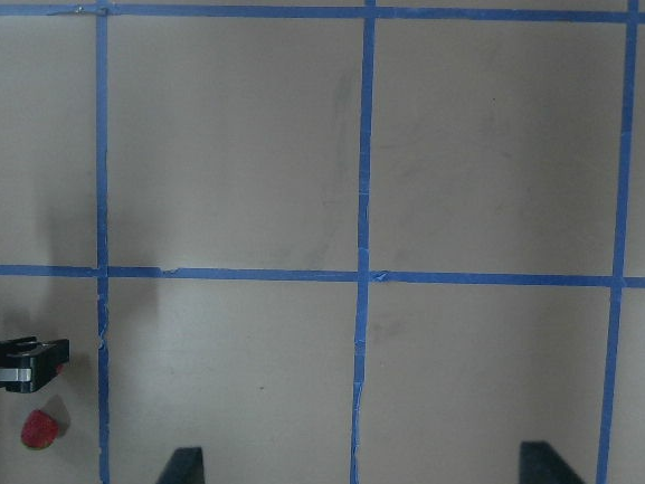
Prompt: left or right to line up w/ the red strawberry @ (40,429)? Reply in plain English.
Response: Confirmed: left.

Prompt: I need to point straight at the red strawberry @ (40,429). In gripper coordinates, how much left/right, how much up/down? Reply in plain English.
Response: Go 26.9 cm left and 12.0 cm down.

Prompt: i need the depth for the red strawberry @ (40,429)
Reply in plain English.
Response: Looks like 47.1 cm.

